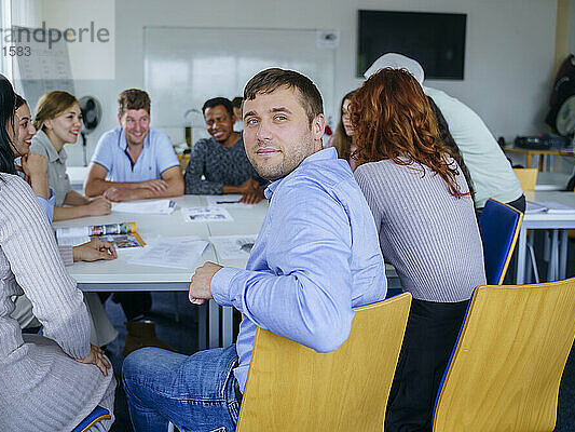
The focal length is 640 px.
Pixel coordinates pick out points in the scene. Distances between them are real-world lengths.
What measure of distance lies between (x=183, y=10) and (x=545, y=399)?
21.1 ft

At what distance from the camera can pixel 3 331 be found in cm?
144

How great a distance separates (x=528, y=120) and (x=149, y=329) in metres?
6.57

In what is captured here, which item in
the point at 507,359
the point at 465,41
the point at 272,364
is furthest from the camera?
the point at 465,41

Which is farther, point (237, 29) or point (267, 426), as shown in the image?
point (237, 29)

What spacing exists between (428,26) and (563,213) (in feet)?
17.0

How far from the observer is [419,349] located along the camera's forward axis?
187 cm

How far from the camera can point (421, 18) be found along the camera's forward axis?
7.53m

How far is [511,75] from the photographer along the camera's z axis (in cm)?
790

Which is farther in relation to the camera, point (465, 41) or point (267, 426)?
point (465, 41)

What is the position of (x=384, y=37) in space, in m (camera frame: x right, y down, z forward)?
(1.13, -2.07, 7.46)

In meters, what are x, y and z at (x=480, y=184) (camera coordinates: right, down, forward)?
(0.89, -0.15, 2.98)

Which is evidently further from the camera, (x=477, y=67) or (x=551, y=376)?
(x=477, y=67)

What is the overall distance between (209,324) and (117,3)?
584cm

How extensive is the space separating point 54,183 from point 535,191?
284 centimetres

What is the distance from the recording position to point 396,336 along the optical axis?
1289mm

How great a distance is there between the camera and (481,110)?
7.88 metres

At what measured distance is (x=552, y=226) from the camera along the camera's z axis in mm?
2875

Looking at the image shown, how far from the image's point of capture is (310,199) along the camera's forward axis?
46.3 inches

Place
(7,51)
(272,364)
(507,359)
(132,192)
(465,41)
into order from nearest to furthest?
(272,364) → (507,359) → (132,192) → (7,51) → (465,41)

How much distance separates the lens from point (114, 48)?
23.2ft

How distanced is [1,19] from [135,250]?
4.93 metres

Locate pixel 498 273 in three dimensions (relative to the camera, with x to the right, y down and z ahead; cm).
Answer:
(65, 18, 199)
